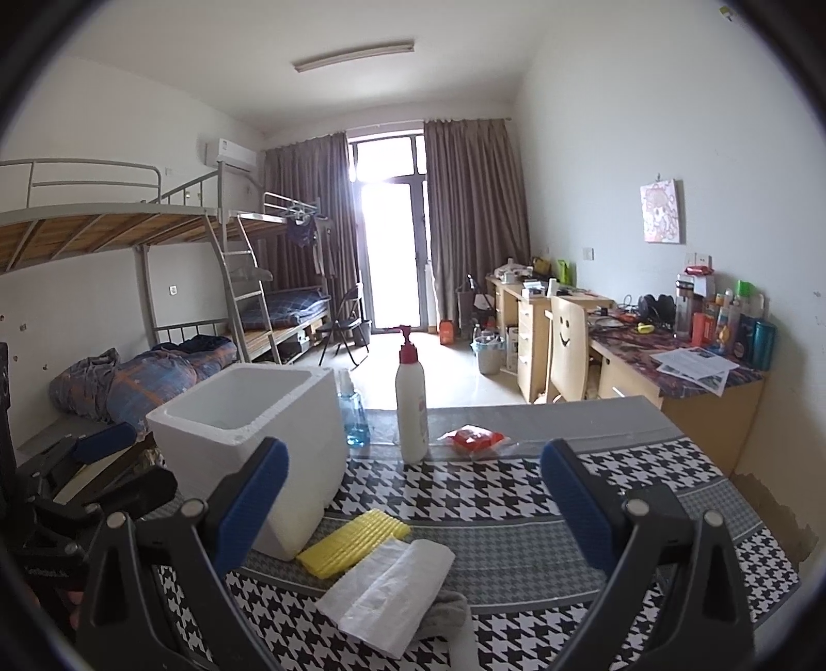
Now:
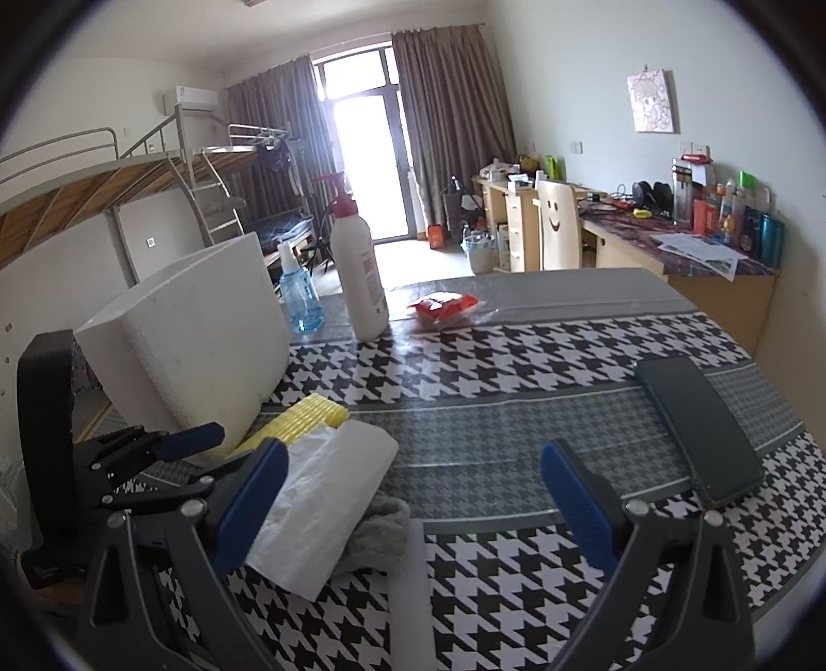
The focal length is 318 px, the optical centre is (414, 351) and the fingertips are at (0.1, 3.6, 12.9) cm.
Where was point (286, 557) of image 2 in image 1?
[389, 631]
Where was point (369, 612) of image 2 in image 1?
[433, 665]
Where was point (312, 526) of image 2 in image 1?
[404, 611]
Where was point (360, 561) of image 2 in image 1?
[432, 632]
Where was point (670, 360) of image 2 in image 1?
[652, 486]
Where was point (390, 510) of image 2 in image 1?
[451, 599]
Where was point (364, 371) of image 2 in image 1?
[413, 492]
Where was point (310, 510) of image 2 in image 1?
[402, 600]
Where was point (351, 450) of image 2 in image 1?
[427, 561]
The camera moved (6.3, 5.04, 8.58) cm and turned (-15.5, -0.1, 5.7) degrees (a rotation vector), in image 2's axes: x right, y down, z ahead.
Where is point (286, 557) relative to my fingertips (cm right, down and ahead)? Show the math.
In image 1: (389, 631)
Lens distortion: too large to triangulate
Estimated depth: about 12.5 cm
Right of the camera: about -6.4 cm
Down from the camera: about 10.4 cm
From the fingertips = (right, down, depth) - fingertips = (-6.4, 10.4, 12.5) - (0.1, 3.6, 12.9) = (-6.5, 6.8, -0.4) cm
Would the fingertips close on that exact spot? no
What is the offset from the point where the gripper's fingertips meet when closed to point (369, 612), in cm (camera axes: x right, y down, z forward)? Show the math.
In image 1: (433, 665)
Lens distortion: too large to triangulate
Estimated depth: about 12.9 cm
Right of the camera: about -2.5 cm
Down from the camera: about 14.4 cm
From the fingertips = (right, down, depth) - fingertips = (-2.5, 14.4, 12.9) - (0.1, 3.6, 12.9) = (-2.6, 10.8, 0.0) cm
Would the fingertips close on that exact spot? no
